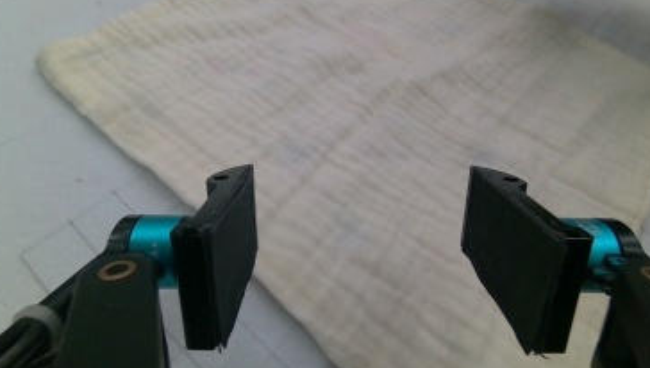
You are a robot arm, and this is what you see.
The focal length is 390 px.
Question: camera to pixel <540, 165> distance pls
(in cm)
Answer: 20.5

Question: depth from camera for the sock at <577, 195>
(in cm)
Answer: Not in view

